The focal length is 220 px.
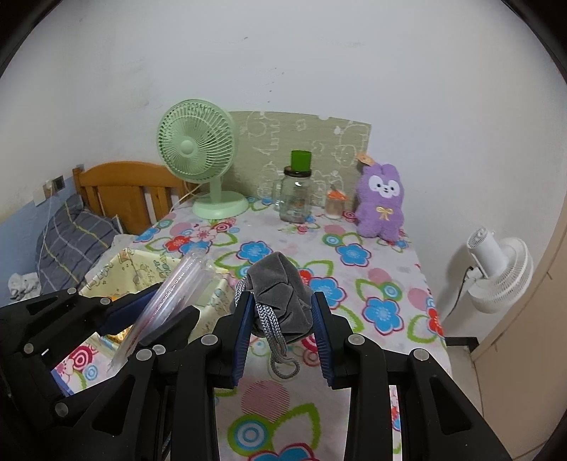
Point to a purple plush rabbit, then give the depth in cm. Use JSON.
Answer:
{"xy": [380, 202], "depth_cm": 50.8}

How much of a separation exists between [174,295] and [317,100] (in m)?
0.607

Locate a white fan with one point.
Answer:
[495, 270]

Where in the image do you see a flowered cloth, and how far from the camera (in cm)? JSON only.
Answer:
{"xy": [354, 270], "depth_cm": 42.6}

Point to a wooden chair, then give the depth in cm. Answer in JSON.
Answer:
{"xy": [124, 188], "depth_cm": 78.1}

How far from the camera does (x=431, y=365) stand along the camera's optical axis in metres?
0.056

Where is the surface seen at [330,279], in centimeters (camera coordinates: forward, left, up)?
(40.1, -9.2, -6.9)

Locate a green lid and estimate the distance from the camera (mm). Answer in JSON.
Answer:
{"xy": [301, 161], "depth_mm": 494}

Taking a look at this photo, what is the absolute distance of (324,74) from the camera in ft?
1.517

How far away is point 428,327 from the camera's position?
0.300 metres

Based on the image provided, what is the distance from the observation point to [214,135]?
1.369ft

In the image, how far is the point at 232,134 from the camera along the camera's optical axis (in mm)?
429

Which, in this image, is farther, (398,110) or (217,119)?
(398,110)

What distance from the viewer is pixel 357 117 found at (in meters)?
0.512

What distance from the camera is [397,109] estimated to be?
1.525 ft

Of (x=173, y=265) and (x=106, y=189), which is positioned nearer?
(x=173, y=265)

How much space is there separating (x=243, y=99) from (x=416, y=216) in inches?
25.86

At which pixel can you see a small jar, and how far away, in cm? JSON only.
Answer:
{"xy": [334, 204], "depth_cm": 58.4}

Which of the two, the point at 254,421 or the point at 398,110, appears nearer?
the point at 254,421

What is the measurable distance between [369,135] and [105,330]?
0.668m

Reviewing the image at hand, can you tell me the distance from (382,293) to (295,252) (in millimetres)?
200

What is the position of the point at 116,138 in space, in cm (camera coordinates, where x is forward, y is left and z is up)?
(67.8, 73.4, 46.7)

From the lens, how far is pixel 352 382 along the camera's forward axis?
2.49 inches
